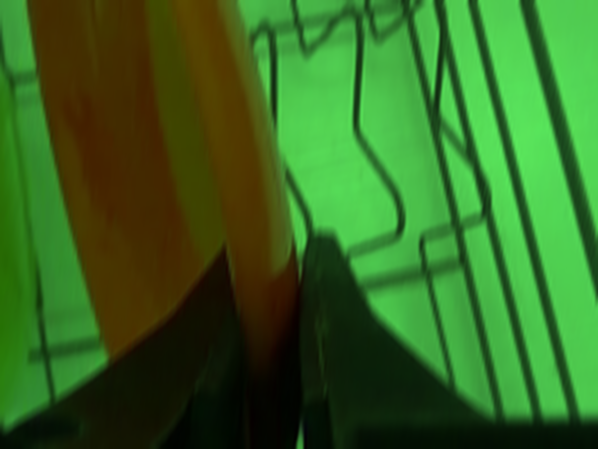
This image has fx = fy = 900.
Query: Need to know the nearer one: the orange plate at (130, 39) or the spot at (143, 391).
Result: The spot at (143, 391) is the nearer one.
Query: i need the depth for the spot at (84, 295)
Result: 14.8 inches, roughly.
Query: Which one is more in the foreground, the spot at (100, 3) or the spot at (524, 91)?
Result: The nearer one is the spot at (100, 3).
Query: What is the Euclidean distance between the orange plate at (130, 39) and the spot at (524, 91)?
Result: Straight line: 9.6 inches.
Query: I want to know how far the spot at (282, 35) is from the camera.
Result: 15.2 inches.
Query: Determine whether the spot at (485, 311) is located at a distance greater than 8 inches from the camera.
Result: yep
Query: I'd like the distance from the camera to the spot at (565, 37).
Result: Somewhere near 15.4 inches.
